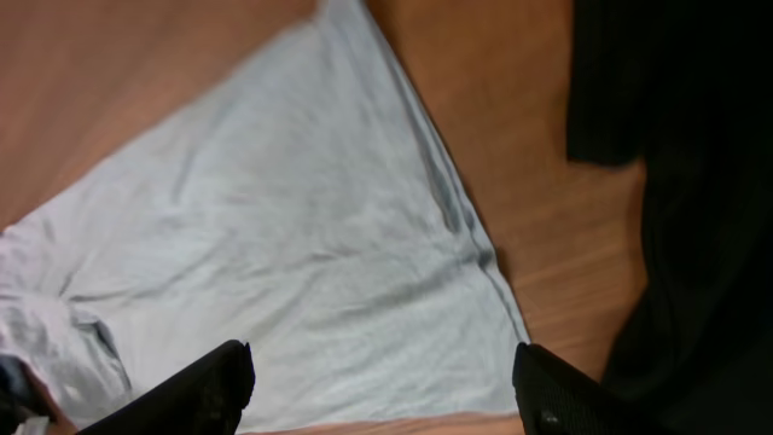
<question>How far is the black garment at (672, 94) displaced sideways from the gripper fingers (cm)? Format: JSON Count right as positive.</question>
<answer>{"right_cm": 13.4}</answer>
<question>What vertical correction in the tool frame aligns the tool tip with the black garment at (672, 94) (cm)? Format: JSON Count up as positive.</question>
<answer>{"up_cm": 4.7}</answer>
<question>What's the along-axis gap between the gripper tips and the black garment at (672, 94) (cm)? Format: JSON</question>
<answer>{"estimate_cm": 11.7}</answer>
